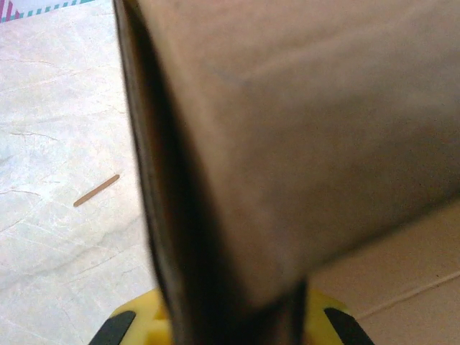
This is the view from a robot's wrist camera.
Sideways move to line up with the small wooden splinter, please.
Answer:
It comes to 0.108 m left.
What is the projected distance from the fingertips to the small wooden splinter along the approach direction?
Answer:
The small wooden splinter is 0.119 m ahead.
